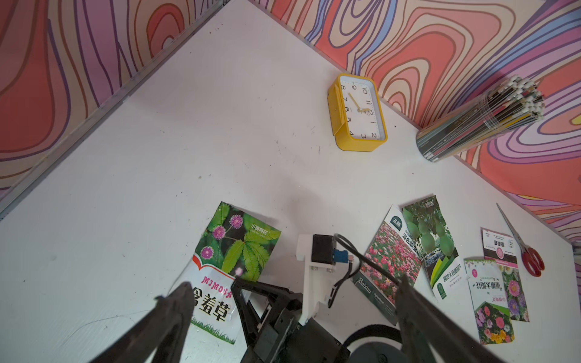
Could you work out the distance between pixel (343,192) and pixel (382,153)? Report lengths in cm. Number only.
Answer: 13.9
From where the camera sits, does pixel (382,153) lie nearer than pixel (183,284)? Reply YES or NO.
Answer: NO
Say how far pixel (263,15) is from pixel (370,88). Report lengths in cm. Number only.
Answer: 27.9
how far apart pixel (375,178) and pixel (429,52)
Report lengths in cm. Number only.
Answer: 26.5
the depth at pixel (375,178)? Report lengths in cm. Number only.
Answer: 42.3
